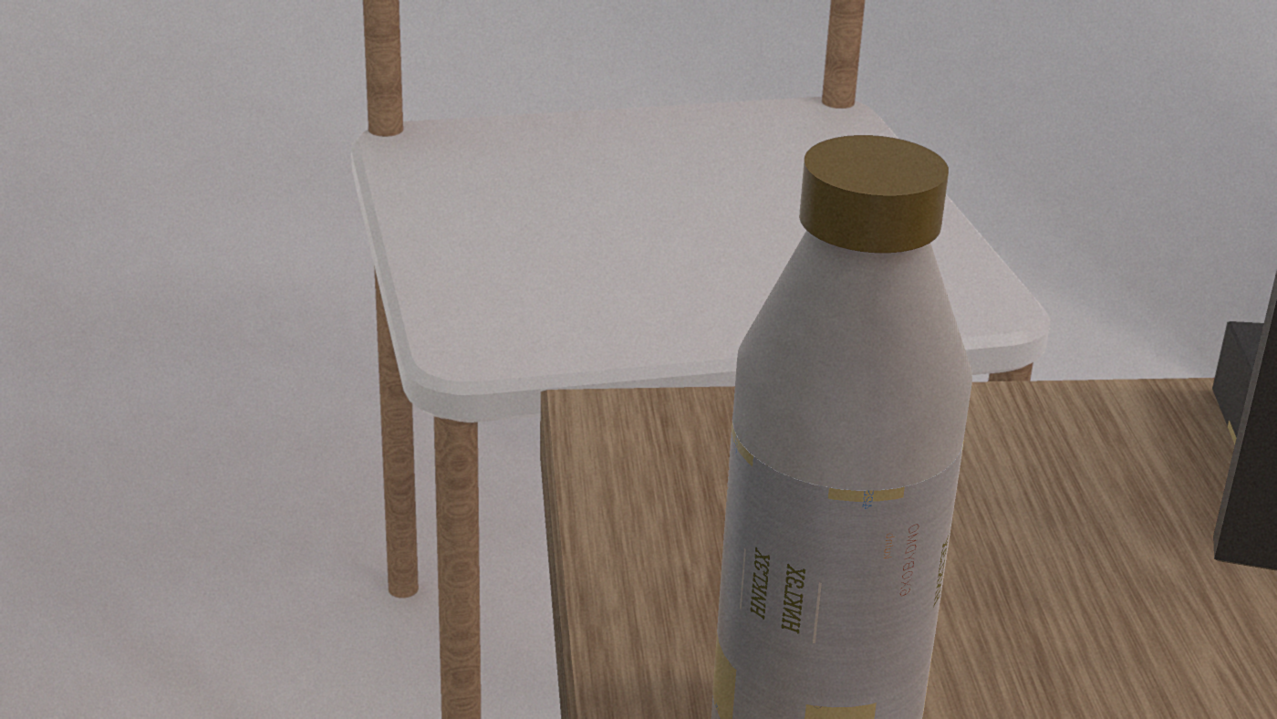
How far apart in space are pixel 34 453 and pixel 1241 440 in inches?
66.67

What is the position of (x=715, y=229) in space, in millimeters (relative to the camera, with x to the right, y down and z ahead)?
(56, -94, 1338)

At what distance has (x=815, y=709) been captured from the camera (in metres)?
0.42

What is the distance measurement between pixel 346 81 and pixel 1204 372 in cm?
133.2

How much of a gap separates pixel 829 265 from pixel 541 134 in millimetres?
1108

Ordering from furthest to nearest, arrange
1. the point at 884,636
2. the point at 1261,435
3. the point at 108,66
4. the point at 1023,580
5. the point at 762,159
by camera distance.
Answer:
the point at 108,66
the point at 762,159
the point at 1023,580
the point at 884,636
the point at 1261,435

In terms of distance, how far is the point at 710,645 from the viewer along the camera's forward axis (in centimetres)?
49.5

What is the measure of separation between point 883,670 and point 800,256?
0.10m

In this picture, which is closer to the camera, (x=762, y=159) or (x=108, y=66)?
(x=762, y=159)

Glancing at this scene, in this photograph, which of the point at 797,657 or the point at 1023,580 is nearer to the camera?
the point at 797,657

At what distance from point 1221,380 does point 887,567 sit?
0.25 metres

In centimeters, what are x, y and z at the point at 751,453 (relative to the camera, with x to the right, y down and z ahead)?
(2.5, 2.1, 40.4)

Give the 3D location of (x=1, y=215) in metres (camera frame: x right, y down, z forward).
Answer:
(-0.806, -0.182, 2.330)

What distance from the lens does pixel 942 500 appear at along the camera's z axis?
0.41 m

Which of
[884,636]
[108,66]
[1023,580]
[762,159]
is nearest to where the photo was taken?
[884,636]

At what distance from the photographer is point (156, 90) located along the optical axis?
8.835ft

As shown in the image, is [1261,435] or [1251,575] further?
[1251,575]

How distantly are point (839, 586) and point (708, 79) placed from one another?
2.44 meters

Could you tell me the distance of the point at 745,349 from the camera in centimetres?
40.4

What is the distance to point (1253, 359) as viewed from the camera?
0.58 meters

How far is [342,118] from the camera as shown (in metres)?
2.63

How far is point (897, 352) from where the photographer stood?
15.10 inches

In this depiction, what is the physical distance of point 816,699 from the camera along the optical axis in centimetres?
42.3
